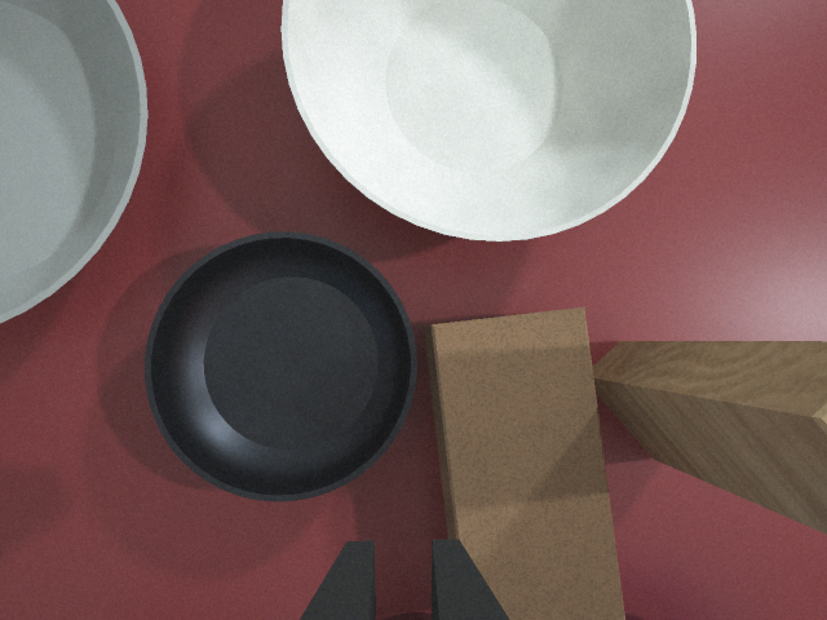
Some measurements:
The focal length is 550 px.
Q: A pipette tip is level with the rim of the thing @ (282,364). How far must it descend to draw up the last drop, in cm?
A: 1.8 cm
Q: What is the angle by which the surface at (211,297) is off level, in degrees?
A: 44°
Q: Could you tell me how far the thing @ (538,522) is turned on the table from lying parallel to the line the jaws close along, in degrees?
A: 84°
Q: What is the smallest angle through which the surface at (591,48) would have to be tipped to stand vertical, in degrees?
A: 50°
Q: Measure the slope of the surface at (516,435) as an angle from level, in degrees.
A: 0°
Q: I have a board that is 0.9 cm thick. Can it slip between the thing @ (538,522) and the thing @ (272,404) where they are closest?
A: No
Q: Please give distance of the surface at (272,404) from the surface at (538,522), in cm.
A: 9.6 cm
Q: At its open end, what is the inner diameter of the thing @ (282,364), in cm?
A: 8.2 cm
